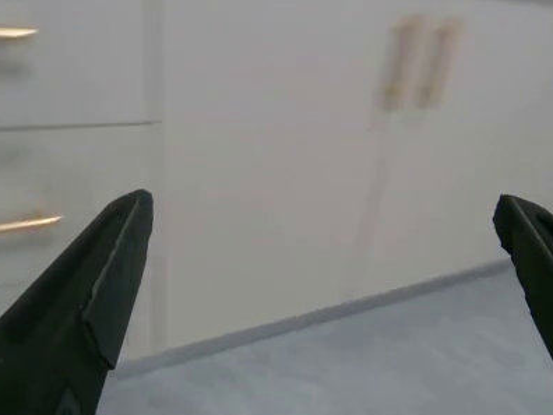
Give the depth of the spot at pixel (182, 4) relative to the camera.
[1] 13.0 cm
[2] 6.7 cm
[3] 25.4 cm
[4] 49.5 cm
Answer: [4] 49.5 cm
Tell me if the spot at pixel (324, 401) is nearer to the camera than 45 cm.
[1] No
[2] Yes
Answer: [1] No
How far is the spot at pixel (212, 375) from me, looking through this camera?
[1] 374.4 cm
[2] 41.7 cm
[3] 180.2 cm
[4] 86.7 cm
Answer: [4] 86.7 cm
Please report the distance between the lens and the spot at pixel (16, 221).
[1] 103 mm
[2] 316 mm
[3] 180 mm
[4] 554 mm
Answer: [4] 554 mm
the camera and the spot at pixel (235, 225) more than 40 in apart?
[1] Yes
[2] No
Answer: [2] No
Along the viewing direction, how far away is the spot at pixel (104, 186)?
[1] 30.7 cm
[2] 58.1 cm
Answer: [2] 58.1 cm
